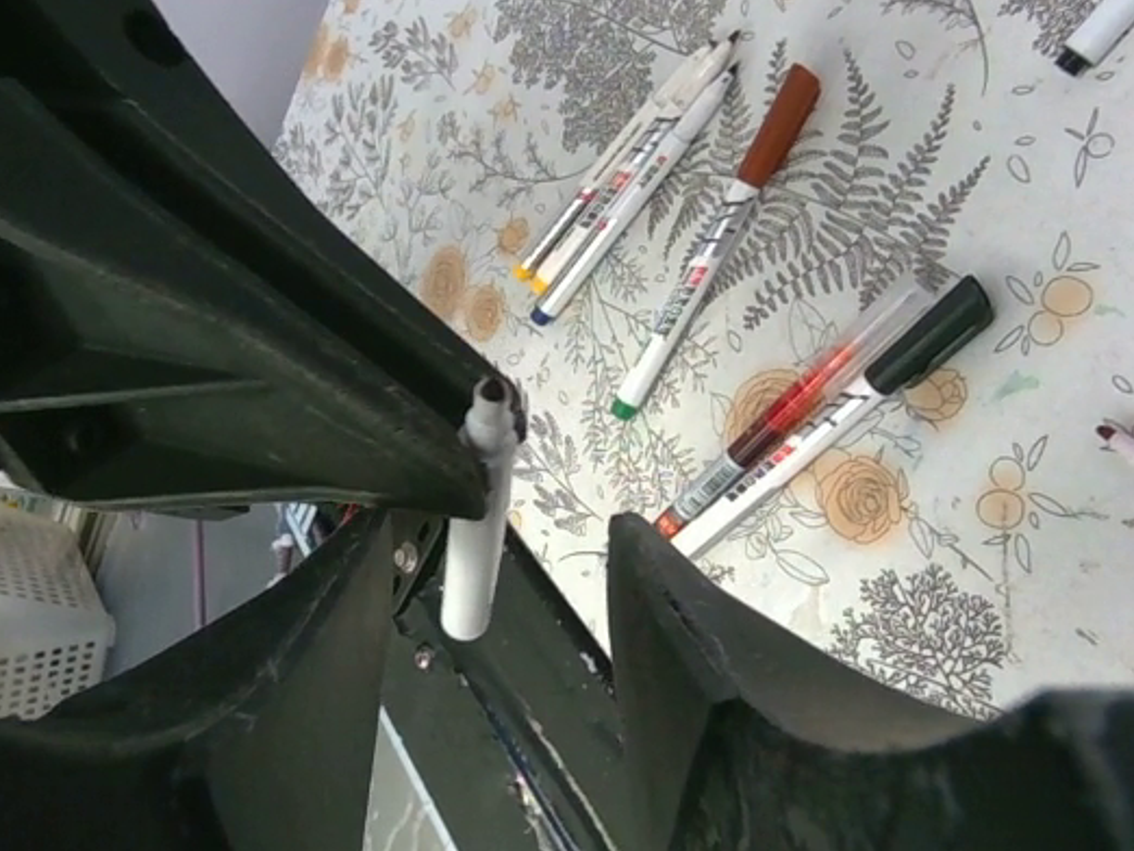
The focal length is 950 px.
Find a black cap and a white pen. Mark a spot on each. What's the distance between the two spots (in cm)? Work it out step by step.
Black cap: at (952, 322), depth ≈ 26.9 cm
White pen: at (1113, 24), depth ≈ 24.8 cm
Difference across the image ≈ 8.4 cm
Depth difference = 26.9 - 24.8 = 2.1 cm
Straight-line distance = sqrt(difference across the image^2 + depth difference^2) = sqrt(8.4^2 + 2.1^2) = 8.7 cm
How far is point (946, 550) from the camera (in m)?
0.27
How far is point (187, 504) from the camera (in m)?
0.16
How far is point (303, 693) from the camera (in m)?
0.08
